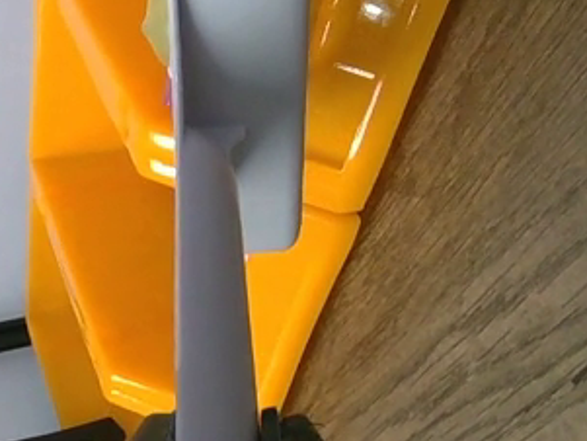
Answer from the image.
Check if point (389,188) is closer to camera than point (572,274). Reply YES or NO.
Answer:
NO
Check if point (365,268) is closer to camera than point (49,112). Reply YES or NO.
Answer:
YES
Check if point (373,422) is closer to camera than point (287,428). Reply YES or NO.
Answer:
NO
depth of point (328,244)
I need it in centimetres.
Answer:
~23.3 centimetres
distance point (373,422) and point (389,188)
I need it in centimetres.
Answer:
~9.0 centimetres
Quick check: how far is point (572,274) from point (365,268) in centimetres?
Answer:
~8.9 centimetres
